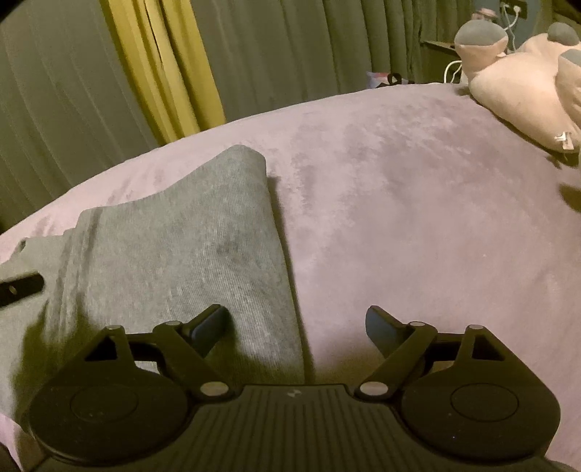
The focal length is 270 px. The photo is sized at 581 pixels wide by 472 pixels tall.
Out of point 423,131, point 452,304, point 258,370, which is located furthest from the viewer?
point 423,131

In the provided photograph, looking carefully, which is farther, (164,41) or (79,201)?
(164,41)

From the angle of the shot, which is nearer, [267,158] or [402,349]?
[402,349]

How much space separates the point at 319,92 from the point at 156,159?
875 millimetres

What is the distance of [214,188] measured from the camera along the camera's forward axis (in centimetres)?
21.6

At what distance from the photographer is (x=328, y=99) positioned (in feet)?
1.396

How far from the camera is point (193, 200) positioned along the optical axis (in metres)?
0.212

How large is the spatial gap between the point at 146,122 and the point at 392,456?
120.6cm

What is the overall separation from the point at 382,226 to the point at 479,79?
0.392 m

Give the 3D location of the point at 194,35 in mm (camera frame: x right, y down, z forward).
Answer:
(-389, -787, 703)

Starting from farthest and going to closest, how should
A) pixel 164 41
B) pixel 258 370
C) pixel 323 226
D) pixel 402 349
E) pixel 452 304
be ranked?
pixel 164 41 > pixel 323 226 > pixel 452 304 > pixel 258 370 > pixel 402 349

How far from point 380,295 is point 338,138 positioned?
8.91 inches

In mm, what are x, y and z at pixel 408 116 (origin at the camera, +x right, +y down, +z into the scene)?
(167, -204, 353)

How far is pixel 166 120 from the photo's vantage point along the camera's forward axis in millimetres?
873

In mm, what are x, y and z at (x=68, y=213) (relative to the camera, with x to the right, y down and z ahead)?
(-416, -63, 350)

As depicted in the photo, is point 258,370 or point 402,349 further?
point 258,370

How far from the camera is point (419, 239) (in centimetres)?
21.0

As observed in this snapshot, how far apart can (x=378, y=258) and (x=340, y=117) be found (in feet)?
0.858

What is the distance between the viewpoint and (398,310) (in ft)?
0.578

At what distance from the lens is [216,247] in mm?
188

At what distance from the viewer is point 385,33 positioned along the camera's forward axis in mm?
804

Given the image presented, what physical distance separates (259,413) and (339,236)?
18.8 cm

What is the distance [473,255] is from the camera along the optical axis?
0.626 ft
